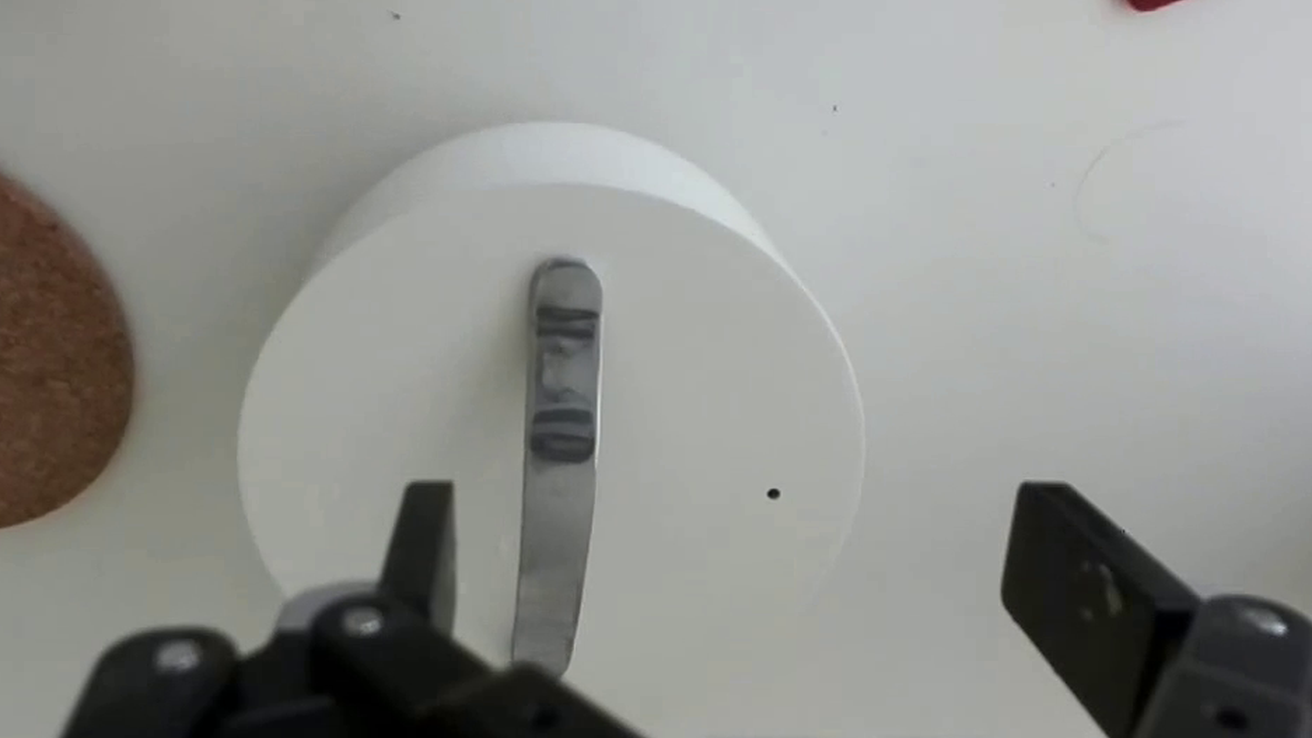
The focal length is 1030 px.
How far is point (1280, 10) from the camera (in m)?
0.400
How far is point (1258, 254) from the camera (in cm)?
45.1
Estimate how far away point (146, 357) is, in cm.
44.7
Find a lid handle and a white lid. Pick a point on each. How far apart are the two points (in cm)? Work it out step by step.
Lid handle: at (559, 482), depth ≈ 30.1 cm
White lid: at (698, 377), depth ≈ 31.9 cm
Offset in the image plane ≈ 5.4 cm
Depth offset = 31.9 - 30.1 = 1.8 cm
Distance = √(offset in the image plane² + depth offset²) = √(5.4² + 1.8²) = 5.7 cm
